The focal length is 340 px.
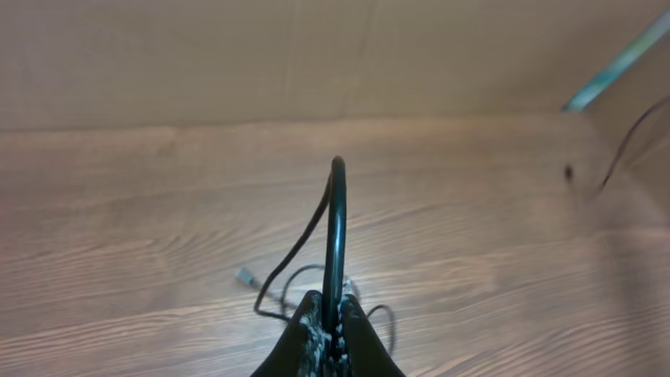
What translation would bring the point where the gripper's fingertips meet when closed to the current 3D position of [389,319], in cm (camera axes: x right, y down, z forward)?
(9.1, 18.6, 47.4)

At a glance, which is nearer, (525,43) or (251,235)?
(251,235)

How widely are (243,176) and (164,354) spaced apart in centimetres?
32.8

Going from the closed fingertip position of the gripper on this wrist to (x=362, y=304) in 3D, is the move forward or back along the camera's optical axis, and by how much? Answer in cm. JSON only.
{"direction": "forward", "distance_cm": 48.0}

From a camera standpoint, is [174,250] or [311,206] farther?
[311,206]

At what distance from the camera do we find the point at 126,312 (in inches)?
19.82

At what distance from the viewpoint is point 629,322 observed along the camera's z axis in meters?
0.65

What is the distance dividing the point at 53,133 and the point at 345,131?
1.909 feet

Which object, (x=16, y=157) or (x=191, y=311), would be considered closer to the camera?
(x=191, y=311)

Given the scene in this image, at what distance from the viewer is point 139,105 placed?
25.61 inches

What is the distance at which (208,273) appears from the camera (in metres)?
0.56

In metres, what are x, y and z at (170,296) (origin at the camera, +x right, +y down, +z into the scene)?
(-0.258, 0.168, 0.526)

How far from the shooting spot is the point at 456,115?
2.910ft

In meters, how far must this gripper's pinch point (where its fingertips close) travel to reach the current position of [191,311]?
0.50

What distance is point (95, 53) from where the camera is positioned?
55.0 centimetres

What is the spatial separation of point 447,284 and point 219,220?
1.414 feet

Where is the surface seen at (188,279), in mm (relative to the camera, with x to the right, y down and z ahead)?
(-237, 145, 546)

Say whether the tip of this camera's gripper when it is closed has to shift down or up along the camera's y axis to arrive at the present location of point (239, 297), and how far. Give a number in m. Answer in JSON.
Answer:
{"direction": "down", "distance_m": 0.141}

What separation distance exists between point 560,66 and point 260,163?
766 millimetres

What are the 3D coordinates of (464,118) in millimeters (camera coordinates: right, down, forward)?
(334, -183, 884)

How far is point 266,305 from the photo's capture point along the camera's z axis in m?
0.55

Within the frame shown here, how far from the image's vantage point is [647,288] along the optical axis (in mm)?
699

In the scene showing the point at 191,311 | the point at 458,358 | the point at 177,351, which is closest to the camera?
the point at 177,351

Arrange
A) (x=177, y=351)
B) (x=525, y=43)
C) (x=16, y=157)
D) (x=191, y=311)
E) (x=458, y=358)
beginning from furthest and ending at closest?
(x=525, y=43) → (x=16, y=157) → (x=458, y=358) → (x=191, y=311) → (x=177, y=351)

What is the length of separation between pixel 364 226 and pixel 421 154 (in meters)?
0.25

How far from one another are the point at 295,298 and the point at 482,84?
0.66m

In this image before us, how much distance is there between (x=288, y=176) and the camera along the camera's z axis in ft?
2.26
